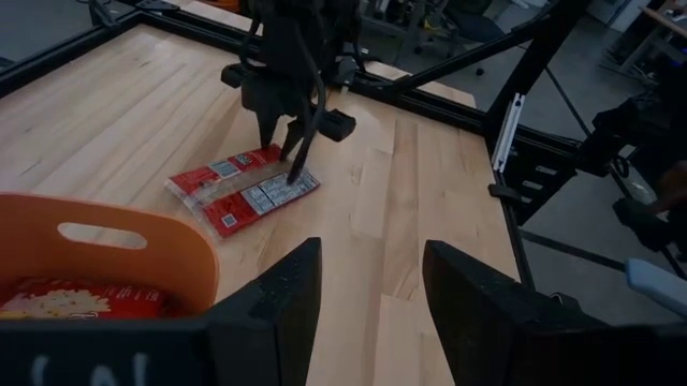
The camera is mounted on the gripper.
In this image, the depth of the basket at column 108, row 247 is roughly 26 cm.
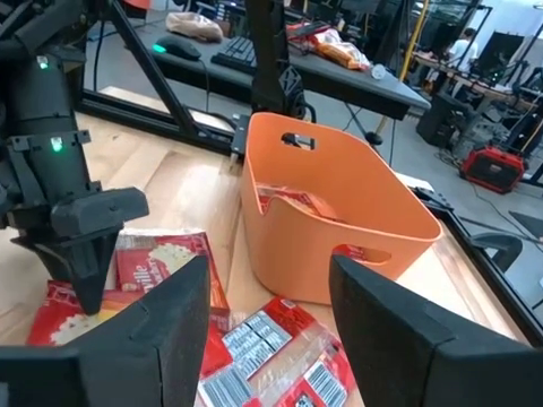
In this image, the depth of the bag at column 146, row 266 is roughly 36 cm.
